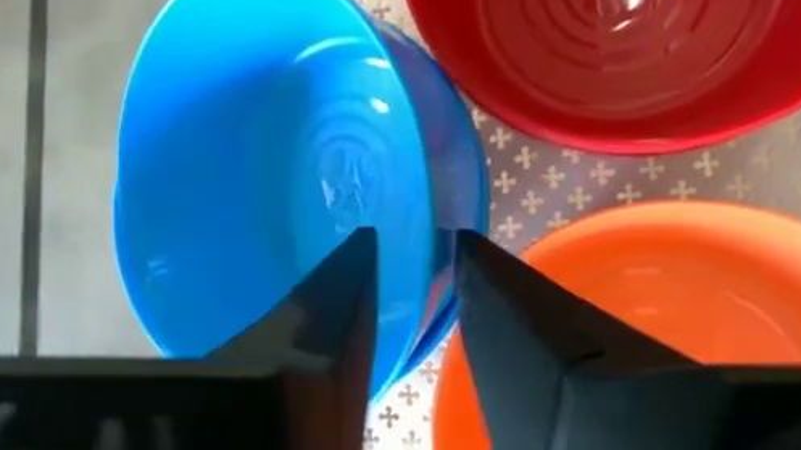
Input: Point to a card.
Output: Can't see any card
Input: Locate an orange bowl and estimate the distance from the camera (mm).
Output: x=680, y=307, 151 millimeters
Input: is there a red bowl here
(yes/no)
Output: Yes
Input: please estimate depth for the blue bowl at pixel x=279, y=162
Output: 185 millimeters
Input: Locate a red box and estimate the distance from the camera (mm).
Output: Can't see any red box
